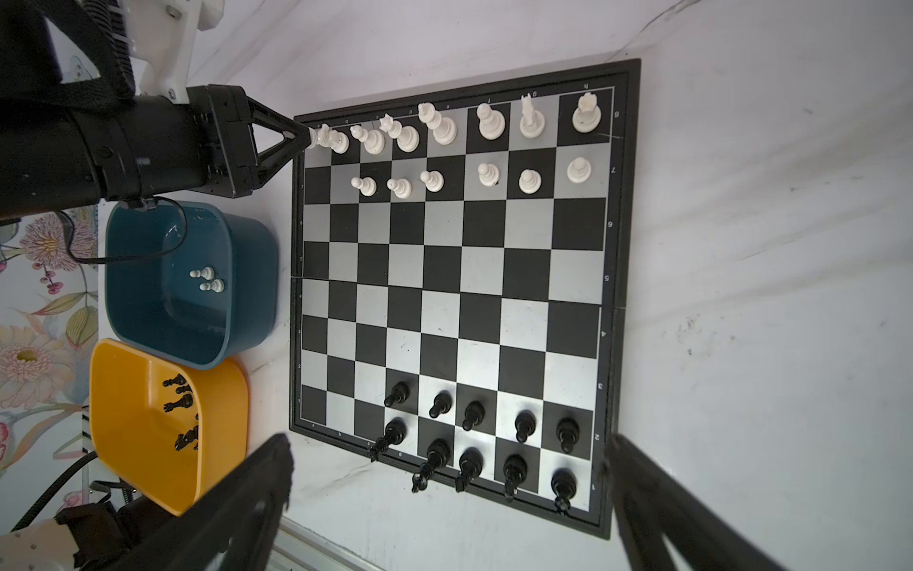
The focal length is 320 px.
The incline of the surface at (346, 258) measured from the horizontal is 1°.
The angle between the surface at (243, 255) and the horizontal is 76°.
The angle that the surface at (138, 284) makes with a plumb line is 5°.
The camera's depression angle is 69°.
